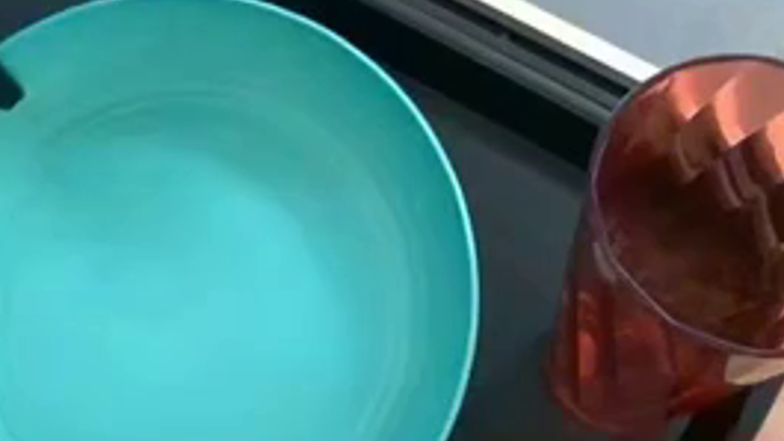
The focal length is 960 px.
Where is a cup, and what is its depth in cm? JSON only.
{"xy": [747, 241], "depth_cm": 30.9}
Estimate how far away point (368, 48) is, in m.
0.456
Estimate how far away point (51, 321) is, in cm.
41.3
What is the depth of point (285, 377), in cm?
40.5
